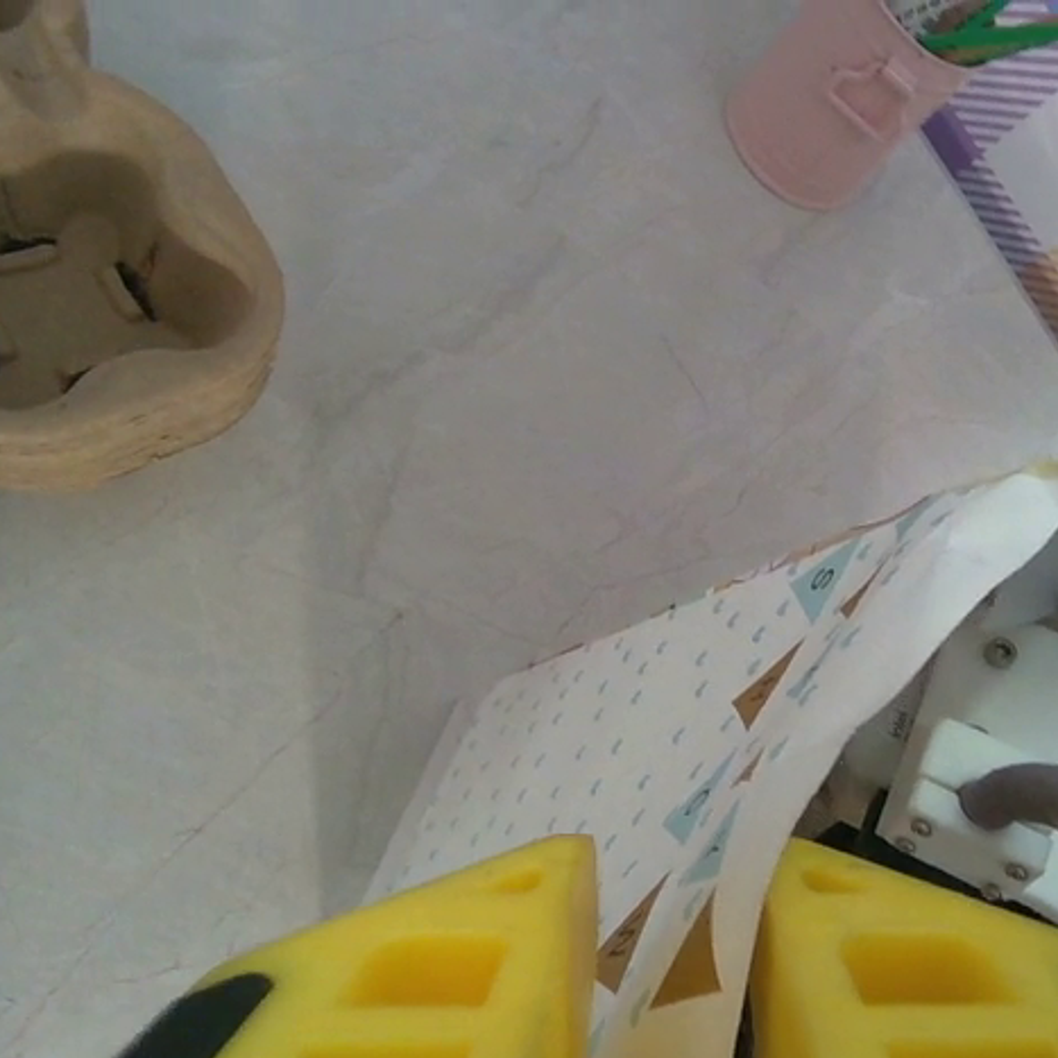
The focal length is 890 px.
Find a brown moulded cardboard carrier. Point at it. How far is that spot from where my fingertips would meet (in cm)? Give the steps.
Where the fingertips would meet: at (672, 883), depth: about 9.3 cm
Brown moulded cardboard carrier: at (116, 277), depth: about 27.8 cm
Ahead = object depth - fingertip depth = 27.8 - 9.3 = 18.5 cm
Right of the fingertips: about -17.4 cm
Down from the fingertips: about -12.0 cm
Total distance = sqrt(ahead^2 + right^2 + down^2) = sqrt(18.5^2 + (-17.4)^2 + (-12.0)^2) = 28.1 cm
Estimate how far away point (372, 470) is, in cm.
34.5
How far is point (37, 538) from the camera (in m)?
0.283
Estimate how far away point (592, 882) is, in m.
0.082
